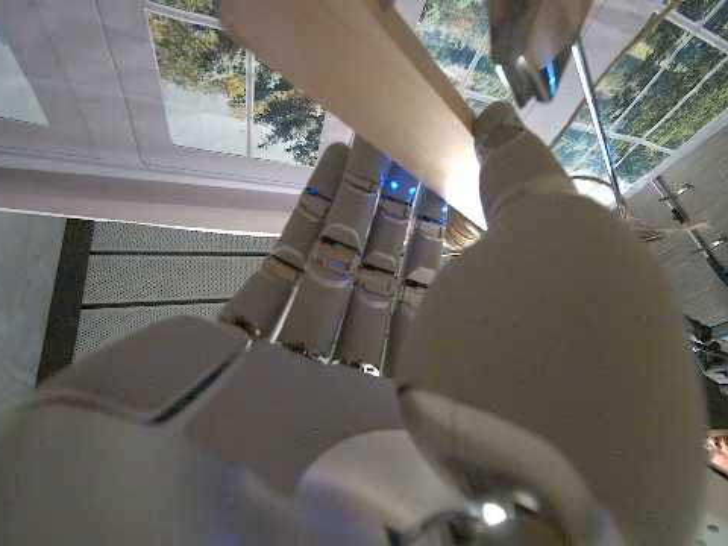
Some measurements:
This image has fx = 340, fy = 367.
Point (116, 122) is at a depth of 56 centimetres.
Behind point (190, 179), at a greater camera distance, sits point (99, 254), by 68 centimetres.
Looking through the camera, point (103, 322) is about 126 centimetres away.
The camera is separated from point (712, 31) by 56 centimetres.
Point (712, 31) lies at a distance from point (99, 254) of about 181 centimetres.
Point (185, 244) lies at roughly 145 centimetres from the camera.
